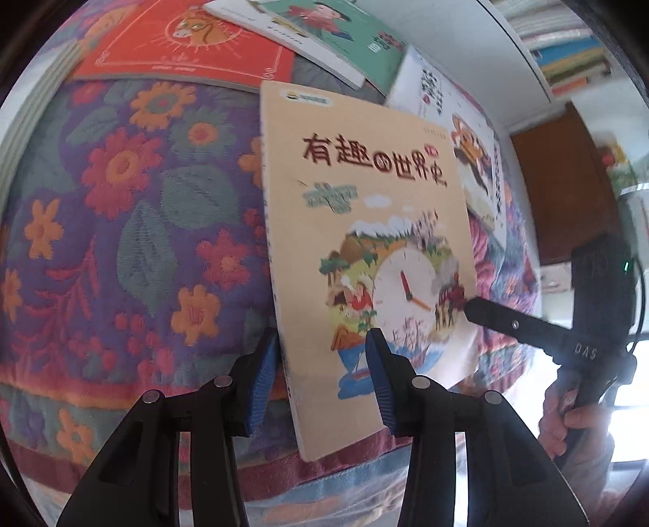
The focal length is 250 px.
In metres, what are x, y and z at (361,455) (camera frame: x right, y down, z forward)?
(0.026, 0.123, 0.132)

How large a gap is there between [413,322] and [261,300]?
0.093 meters

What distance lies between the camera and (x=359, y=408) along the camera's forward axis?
124 mm

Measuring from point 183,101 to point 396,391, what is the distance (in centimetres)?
17.7

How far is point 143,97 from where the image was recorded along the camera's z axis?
0.091 metres

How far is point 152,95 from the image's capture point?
0.307 feet

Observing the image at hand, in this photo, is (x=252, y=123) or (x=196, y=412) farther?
(x=252, y=123)

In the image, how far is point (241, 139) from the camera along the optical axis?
12.0cm

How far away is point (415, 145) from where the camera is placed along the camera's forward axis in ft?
0.535

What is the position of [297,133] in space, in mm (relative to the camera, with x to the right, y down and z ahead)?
(-14, -76, 123)

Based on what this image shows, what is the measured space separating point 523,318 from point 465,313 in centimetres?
4.9

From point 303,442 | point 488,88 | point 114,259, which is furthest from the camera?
point 488,88

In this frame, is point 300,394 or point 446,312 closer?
point 300,394

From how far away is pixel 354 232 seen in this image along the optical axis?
13.2 cm

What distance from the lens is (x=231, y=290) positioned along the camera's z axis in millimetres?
111

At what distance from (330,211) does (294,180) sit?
0.082 feet

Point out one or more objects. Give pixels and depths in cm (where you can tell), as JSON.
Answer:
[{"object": "floral quilt", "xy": [121, 243], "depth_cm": 8.7}, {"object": "red book", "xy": [182, 45]}]

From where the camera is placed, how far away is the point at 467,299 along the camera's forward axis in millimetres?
180
